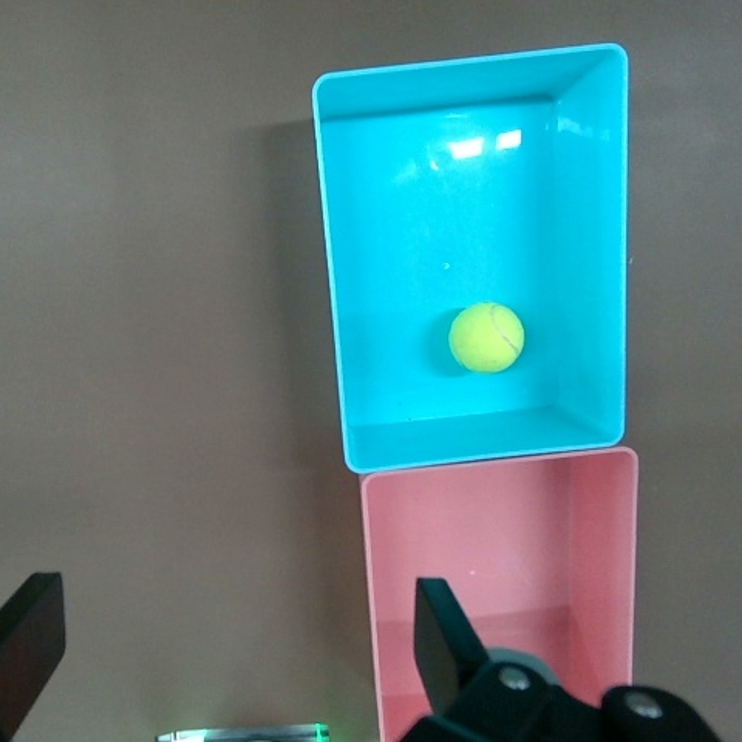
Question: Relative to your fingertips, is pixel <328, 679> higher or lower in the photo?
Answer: Lower.

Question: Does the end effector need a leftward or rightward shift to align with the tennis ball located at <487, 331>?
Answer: Right.

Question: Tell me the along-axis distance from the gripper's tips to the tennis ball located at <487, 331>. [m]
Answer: Roughly 0.373 m.

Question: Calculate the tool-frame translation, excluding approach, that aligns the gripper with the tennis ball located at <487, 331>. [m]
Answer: 0.195 m right / 0.054 m up.

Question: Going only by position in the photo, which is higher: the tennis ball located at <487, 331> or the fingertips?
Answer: The tennis ball located at <487, 331>.

